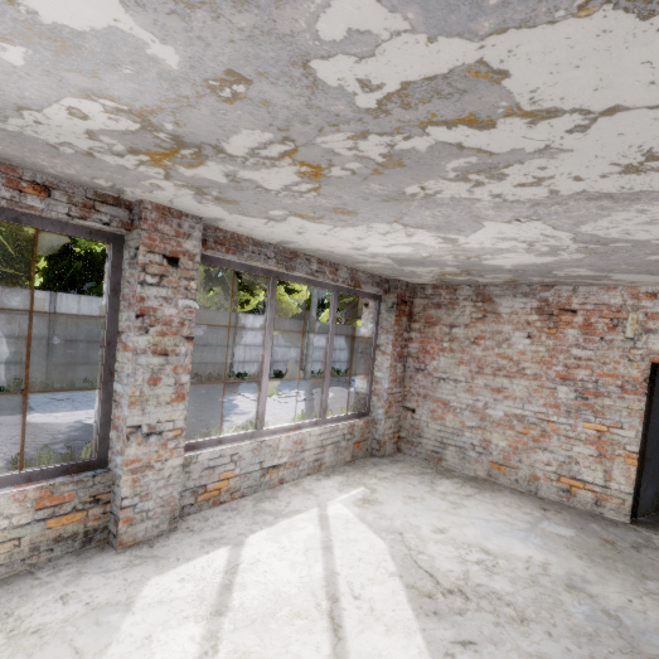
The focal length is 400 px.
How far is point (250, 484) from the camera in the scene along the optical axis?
5070mm

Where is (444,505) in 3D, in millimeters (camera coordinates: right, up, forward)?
(1550, -2384, 5311)

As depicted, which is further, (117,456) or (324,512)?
(324,512)

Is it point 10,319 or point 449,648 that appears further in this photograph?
point 10,319

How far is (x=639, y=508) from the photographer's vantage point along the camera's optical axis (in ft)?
18.0

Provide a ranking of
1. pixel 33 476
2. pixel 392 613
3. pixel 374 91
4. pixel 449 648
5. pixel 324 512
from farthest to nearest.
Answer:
1. pixel 324 512
2. pixel 33 476
3. pixel 392 613
4. pixel 449 648
5. pixel 374 91

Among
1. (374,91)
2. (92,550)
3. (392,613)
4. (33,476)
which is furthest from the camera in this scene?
(92,550)

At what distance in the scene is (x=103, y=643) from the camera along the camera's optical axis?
2621mm

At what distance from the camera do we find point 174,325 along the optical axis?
3.92 metres

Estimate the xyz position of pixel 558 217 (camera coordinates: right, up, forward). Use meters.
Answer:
(1.68, 0.81, 2.96)

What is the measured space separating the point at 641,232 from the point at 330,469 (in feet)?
16.3

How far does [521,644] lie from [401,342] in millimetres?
4916

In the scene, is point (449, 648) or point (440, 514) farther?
point (440, 514)

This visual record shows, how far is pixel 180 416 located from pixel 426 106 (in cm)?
350

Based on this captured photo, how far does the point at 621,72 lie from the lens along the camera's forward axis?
4.60ft

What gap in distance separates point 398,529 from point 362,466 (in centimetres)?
205

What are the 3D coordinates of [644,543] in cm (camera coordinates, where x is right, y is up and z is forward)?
(384, -261, 474)

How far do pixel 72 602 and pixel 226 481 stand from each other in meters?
1.96

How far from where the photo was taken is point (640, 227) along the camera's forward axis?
299cm

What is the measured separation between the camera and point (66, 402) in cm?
1381

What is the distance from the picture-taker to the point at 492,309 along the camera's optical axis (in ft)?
21.7

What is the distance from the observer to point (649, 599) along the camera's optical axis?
363cm

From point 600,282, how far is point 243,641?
5807 millimetres
